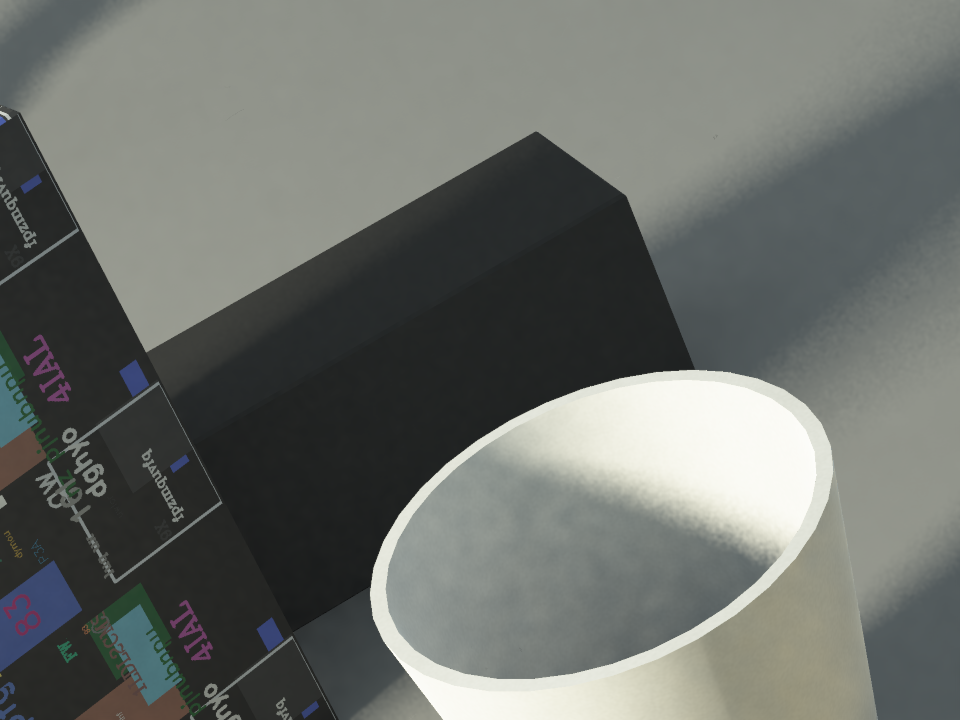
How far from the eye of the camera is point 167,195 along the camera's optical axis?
853 mm

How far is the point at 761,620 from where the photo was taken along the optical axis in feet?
1.47

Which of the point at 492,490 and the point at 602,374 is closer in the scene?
the point at 492,490

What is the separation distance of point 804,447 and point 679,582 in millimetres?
56

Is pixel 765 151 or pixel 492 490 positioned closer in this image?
pixel 492 490

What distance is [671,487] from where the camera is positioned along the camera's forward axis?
1.701 ft

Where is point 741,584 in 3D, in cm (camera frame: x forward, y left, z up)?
(52.3, -5.0, -4.3)

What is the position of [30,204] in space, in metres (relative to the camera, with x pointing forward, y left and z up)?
(0.524, 0.087, 0.030)

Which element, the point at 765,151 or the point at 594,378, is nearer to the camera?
the point at 594,378

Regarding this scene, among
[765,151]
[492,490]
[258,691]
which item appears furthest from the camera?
[765,151]

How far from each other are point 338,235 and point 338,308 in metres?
0.16

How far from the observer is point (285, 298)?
2.115 feet

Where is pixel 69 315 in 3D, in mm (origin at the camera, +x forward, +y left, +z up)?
(535, 81, 9)

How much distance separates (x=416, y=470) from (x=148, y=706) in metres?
0.10

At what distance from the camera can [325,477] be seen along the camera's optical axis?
2.044ft

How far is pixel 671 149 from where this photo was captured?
0.76 m

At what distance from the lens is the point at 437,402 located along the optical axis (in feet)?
2.06

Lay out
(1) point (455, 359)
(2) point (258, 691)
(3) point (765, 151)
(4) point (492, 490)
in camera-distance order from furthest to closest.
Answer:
(3) point (765, 151)
(1) point (455, 359)
(2) point (258, 691)
(4) point (492, 490)

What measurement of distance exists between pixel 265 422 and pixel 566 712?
0.18 m

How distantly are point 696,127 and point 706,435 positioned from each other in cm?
26.7

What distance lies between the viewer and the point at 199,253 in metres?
0.81

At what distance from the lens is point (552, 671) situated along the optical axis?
1.723 ft
